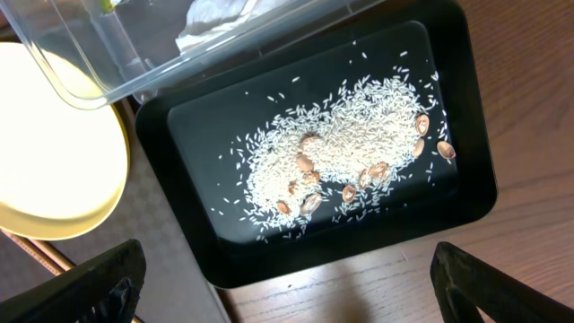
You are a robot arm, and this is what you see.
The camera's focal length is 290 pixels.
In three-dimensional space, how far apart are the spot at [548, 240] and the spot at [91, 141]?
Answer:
47.3 cm
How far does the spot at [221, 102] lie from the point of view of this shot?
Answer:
27.1 cm
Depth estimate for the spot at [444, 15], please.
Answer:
22.5 cm
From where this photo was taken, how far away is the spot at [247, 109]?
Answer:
27.1 cm
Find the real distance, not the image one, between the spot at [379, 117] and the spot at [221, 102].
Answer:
14.7 cm
